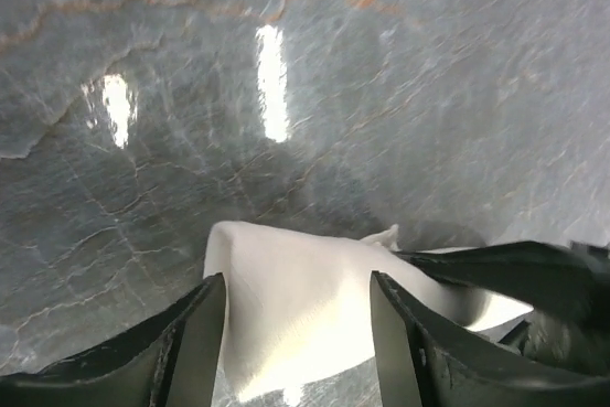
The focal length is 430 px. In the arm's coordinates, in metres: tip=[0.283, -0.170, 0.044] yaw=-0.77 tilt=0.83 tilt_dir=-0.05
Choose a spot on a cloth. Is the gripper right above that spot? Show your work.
Cloth: at (297, 311)
Spot straight below the gripper: (283, 276)
Offset right in the image ~ 0.001 m
Offset up in the image ~ -0.013 m
Image right, in the arm's axes = (cos(yaw), sin(yaw)) = (cos(-0.77), sin(-0.77)) = (0.718, -0.696)
Image up, in the arm's axes = (-sin(yaw), cos(yaw)) = (0.696, 0.718)
Move = offset right * image right + offset up * image up = 0.001 * (0.718, -0.696) + (-0.013) * (0.696, 0.718) = (-0.008, -0.010) m
Target = tip + move = (0.283, -0.170) + (-0.008, -0.010) = (0.275, -0.180) m
Length of the move = sqrt((-0.008)**2 + (-0.010)**2) = 0.013 m
Lined up (within 0.02 m)? 0.013 < 0.02, so yes
